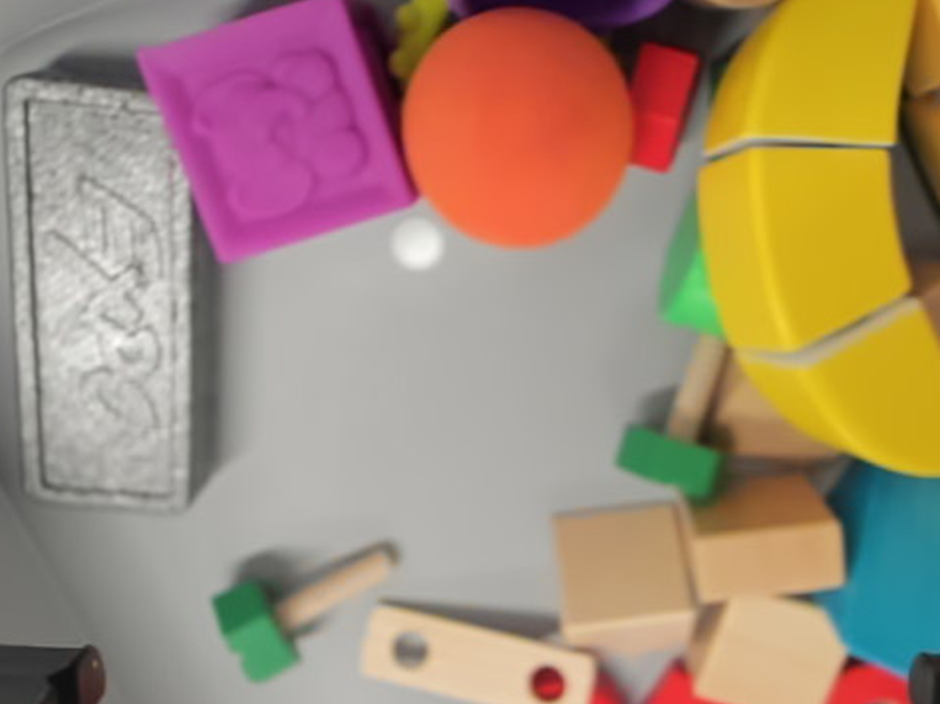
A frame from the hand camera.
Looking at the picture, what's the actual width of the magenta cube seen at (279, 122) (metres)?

0.056 m

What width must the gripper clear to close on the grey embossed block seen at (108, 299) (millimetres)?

48 mm

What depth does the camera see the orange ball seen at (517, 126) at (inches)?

9.3 in

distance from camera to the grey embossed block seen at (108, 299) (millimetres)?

285 mm

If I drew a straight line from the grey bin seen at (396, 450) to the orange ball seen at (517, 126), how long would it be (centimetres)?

13.2 cm

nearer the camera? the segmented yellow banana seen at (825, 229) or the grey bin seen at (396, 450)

The segmented yellow banana

